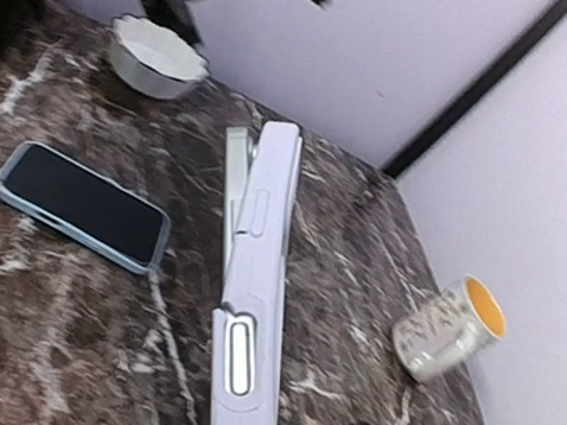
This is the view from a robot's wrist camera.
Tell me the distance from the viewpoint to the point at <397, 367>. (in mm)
That's 545 mm.
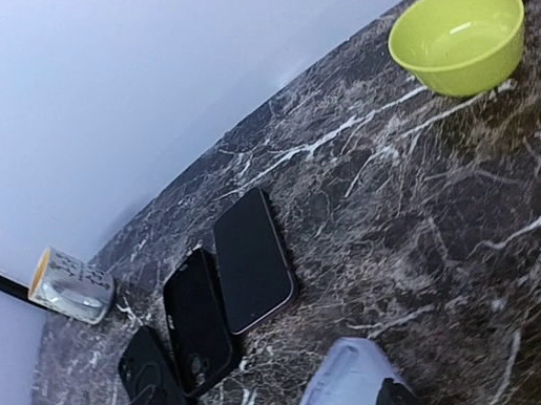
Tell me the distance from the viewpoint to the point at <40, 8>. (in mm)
That's 360 mm.
